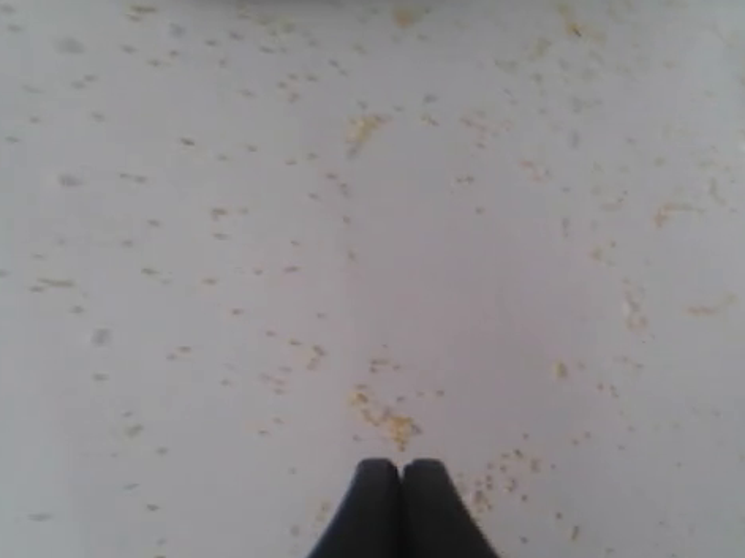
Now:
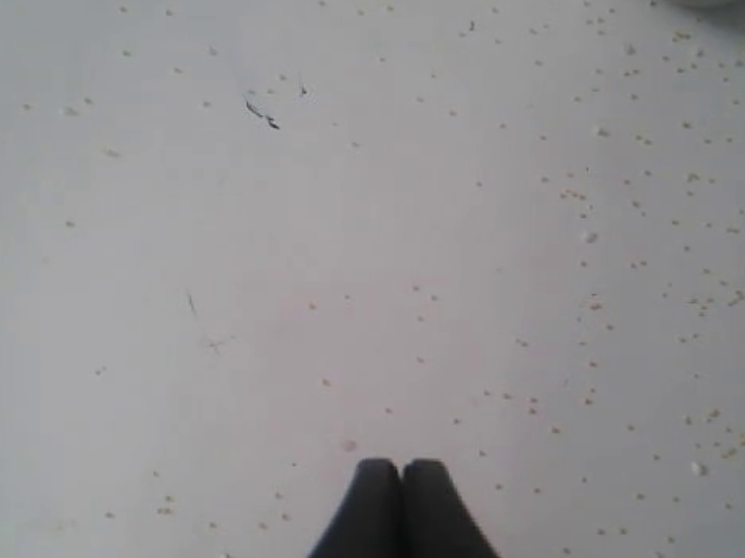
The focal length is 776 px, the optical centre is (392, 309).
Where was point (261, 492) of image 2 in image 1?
out of view
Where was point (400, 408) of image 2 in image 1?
out of view
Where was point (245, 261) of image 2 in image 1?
out of view
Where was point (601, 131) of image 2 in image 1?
[64, 183]
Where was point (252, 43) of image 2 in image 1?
out of view
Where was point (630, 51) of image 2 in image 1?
[73, 48]
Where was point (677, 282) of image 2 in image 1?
[232, 362]
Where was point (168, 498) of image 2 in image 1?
out of view
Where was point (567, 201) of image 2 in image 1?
[40, 301]
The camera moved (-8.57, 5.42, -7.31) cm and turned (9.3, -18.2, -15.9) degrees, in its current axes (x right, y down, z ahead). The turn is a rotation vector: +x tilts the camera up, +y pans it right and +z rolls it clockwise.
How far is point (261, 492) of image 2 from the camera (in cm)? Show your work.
Same point in image 1: out of view, so can't triangulate
Estimated depth ≈ 25.4 cm
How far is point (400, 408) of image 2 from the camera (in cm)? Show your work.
Same point in image 1: out of view, so can't triangulate
Estimated depth ≈ 26.3 cm
